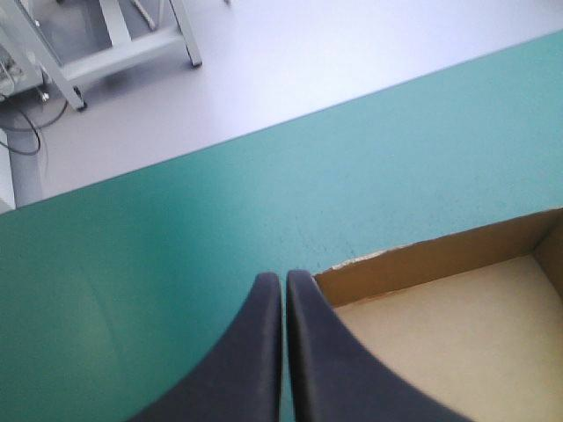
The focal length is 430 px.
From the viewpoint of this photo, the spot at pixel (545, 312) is 49.2cm away.
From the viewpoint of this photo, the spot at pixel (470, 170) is 60.9cm away.
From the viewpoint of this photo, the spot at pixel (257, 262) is 57.1cm away.
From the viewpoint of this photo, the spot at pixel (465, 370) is 47.0cm away.
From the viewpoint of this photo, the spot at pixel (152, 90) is 184.6cm away.
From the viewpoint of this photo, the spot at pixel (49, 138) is 176.1cm away.
